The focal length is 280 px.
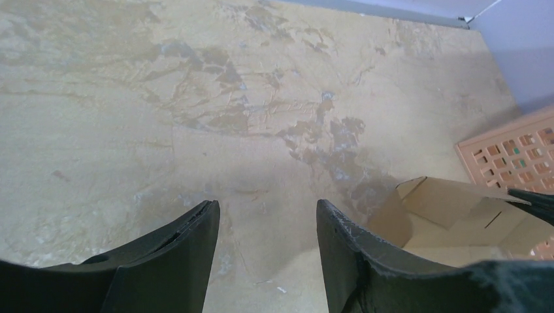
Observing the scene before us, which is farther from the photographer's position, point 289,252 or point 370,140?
point 370,140

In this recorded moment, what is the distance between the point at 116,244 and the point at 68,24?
0.613 ft

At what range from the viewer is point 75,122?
0.212 metres

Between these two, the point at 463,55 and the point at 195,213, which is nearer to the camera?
the point at 195,213

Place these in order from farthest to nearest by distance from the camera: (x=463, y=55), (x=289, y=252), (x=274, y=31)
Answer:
(x=463, y=55)
(x=274, y=31)
(x=289, y=252)

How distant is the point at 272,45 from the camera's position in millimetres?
332

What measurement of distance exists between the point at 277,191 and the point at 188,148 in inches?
3.63

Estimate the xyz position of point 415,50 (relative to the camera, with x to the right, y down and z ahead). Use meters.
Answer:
(0.236, -0.190, 0.488)

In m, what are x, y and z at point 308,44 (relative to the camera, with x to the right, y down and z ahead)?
(0.036, -0.150, 0.363)

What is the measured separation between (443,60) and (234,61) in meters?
0.433

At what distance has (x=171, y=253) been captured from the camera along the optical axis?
0.083 m

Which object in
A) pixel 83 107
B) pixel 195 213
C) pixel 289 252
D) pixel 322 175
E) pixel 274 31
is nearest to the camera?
pixel 195 213

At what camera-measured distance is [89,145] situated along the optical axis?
0.696 feet

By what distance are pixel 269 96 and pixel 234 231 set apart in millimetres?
148

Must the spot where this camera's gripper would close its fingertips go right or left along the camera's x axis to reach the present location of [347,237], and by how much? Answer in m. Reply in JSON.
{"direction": "right", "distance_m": 0.029}

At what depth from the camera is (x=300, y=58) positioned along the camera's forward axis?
1.140 ft

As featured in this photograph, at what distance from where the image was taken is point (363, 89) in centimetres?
38.6

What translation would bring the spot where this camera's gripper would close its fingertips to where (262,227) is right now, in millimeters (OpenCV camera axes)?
(-9, 38, 107)

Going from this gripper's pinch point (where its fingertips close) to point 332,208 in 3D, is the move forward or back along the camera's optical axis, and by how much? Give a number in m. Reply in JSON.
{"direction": "back", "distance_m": 0.021}

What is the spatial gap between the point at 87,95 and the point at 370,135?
306 mm

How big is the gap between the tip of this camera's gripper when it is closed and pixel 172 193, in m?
0.114

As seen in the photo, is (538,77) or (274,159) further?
(538,77)

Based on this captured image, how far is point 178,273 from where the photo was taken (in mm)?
88

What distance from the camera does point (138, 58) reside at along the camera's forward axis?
0.251 m

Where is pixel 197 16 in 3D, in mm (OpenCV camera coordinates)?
(-89, -151, 295)

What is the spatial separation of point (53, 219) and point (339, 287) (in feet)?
0.648

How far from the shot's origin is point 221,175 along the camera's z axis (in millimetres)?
253
